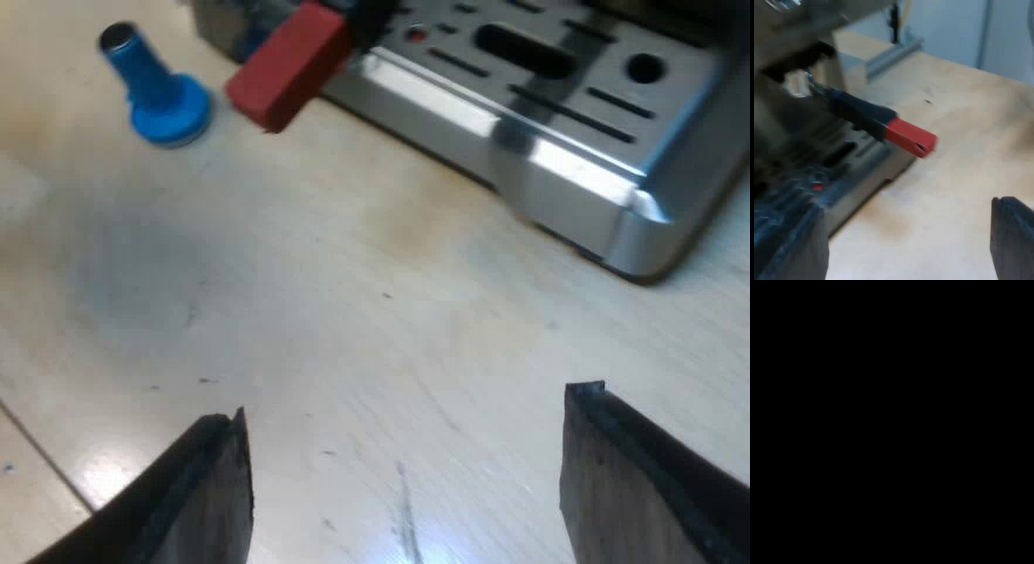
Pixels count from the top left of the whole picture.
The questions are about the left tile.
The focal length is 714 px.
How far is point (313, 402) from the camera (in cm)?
35.9
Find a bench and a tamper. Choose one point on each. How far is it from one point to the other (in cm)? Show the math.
Bench: at (352, 305), depth: about 37.8 cm
Tamper: at (158, 88), depth: about 42.1 cm
Offset across the image: about 17.1 cm
Depth offset = 42.1 - 37.8 = 4.3 cm
Distance = sqrt(offset across the image^2 + depth offset^2) = sqrt(17.1^2 + 4.3^2) = 17.6 cm
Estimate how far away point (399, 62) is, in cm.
37.2
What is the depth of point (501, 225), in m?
0.383
